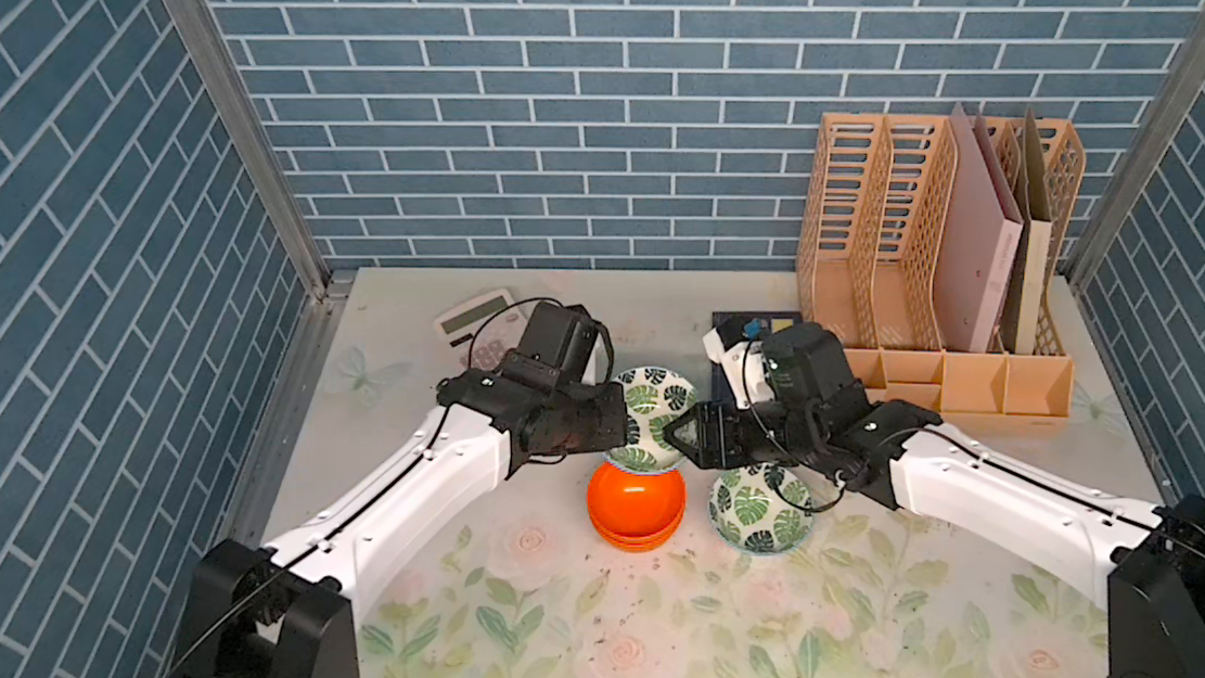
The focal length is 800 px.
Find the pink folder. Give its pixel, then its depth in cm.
(976, 281), 97.5 cm
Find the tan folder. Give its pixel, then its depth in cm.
(1033, 286), 94.8 cm
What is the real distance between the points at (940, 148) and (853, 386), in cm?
52.2
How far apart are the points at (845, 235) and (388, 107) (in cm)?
67.2
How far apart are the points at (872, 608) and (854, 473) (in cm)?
34.3
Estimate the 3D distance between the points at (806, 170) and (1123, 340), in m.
0.531
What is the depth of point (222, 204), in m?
1.023
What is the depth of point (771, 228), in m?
1.204
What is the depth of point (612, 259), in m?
1.248
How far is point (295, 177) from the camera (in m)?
1.124
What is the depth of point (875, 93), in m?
1.033
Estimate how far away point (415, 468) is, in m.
0.537
